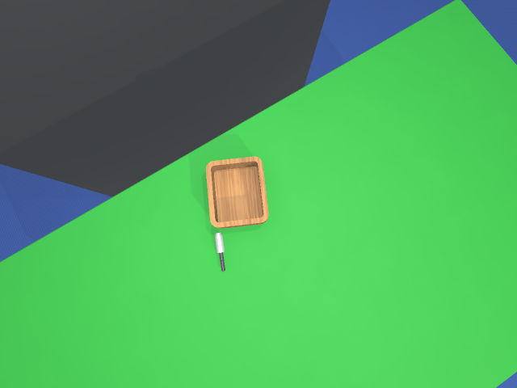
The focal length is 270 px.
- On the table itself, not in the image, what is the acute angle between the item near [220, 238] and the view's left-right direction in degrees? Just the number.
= 80
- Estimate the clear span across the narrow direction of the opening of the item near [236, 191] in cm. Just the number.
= 8
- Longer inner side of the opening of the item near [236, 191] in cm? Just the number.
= 9
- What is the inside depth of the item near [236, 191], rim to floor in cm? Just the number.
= 3
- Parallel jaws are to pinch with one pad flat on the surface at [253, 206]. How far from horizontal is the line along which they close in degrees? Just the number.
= 90
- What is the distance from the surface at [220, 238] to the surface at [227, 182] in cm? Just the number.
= 10
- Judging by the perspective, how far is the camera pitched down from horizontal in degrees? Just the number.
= 80
